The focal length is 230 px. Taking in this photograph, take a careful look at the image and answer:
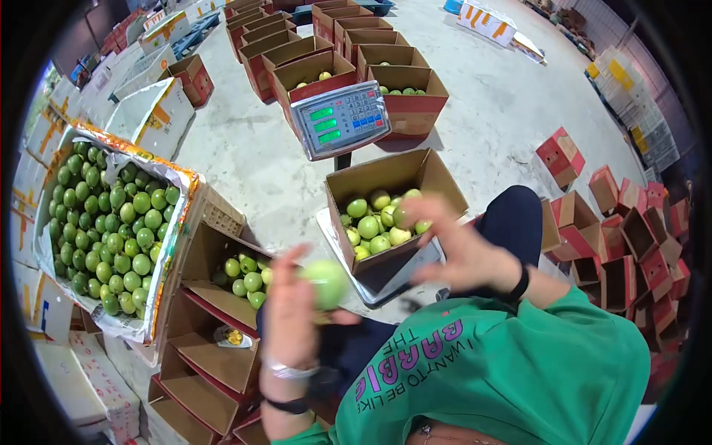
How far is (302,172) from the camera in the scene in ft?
2.869

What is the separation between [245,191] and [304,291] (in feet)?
2.542

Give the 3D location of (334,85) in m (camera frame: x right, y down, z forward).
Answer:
(-0.093, -0.507, 0.720)

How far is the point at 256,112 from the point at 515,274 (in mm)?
1176

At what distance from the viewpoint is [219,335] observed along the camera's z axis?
60.4cm

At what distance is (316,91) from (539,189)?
1.203 metres

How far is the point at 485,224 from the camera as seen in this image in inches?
17.74

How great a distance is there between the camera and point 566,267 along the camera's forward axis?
83.8 cm

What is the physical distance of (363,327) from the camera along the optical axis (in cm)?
40.6

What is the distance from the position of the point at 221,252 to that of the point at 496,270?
0.737m

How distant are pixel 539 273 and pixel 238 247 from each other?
78.2cm

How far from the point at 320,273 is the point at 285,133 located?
863mm

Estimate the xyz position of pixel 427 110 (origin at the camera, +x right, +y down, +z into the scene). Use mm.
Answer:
(258, -429, 763)

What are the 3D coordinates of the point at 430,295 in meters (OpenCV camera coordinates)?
(0.252, 0.255, 0.755)

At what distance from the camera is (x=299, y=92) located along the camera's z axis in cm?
66.7

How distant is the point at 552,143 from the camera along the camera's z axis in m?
0.896

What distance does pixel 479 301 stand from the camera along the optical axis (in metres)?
0.342

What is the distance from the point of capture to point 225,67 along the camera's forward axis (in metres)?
1.102
